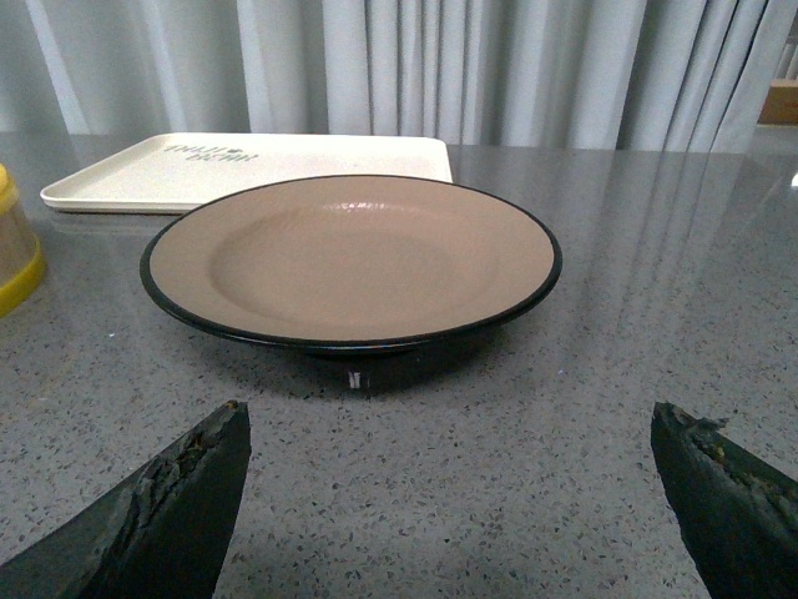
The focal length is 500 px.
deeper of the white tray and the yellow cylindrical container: The white tray
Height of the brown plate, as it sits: 49mm
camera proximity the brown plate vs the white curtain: The brown plate
